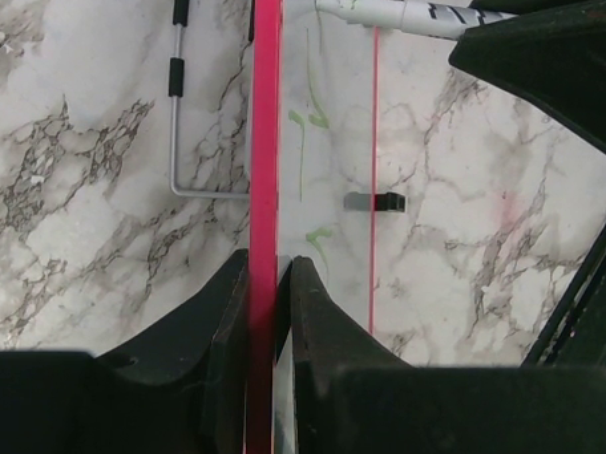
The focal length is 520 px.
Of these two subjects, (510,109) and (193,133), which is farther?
(510,109)

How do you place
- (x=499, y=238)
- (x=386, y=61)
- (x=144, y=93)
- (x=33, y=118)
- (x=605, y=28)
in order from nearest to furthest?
(x=605, y=28) → (x=33, y=118) → (x=144, y=93) → (x=386, y=61) → (x=499, y=238)

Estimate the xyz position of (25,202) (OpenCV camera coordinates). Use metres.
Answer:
(-0.179, -0.016, 0.329)

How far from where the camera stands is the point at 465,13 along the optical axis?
15.5 cm

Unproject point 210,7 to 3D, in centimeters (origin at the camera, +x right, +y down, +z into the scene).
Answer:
(-6.7, -15.8, 36.6)

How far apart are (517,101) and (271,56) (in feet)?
1.305

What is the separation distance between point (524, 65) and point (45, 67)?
30.1cm

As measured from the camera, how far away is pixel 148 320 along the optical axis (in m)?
0.357

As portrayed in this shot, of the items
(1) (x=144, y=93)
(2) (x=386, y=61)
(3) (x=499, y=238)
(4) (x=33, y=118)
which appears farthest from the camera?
(3) (x=499, y=238)

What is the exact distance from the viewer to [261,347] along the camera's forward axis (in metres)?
0.118

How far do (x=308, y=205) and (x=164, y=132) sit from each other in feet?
0.746

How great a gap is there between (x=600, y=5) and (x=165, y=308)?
1.011ft

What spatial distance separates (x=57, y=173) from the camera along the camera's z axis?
33.5 centimetres

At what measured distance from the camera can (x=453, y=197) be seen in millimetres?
439

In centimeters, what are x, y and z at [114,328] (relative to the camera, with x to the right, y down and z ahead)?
(-12.7, 6.8, 35.0)

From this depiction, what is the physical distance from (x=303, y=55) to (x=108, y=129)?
0.771ft

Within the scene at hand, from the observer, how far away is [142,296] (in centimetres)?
35.6

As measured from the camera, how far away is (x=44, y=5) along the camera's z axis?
1.082 ft

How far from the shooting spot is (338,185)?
0.696ft

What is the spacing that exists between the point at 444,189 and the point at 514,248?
0.088m

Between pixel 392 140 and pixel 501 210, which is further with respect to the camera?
pixel 501 210

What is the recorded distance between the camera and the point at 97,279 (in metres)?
0.346

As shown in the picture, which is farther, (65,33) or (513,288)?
(513,288)
